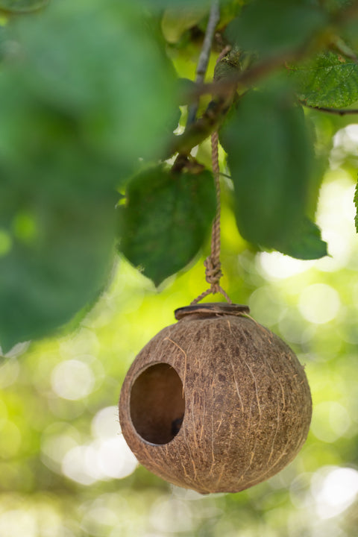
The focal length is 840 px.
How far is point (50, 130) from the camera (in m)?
0.236
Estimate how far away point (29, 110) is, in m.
0.235
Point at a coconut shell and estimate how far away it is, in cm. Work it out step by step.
Location: (215, 402)
Edges: (119, 406), (310, 396)
Apparent size = sqrt((310 - 119)^2 + (406 - 396)^2) = 191 px
True size: about 11.7 cm
Distance from the camera = focal length * true size / apparent size = 840 * 11.7 / 191 = 51.5 cm
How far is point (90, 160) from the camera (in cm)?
23.8
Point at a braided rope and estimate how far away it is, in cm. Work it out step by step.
Location: (215, 237)
Edges: (213, 294), (216, 131)
Apparent size = sqrt((216 - 213)^2 + (294 - 131)^2) = 163 px
True size: about 10.8 cm
Distance from the camera = focal length * true size / apparent size = 840 * 10.8 / 163 = 55.7 cm
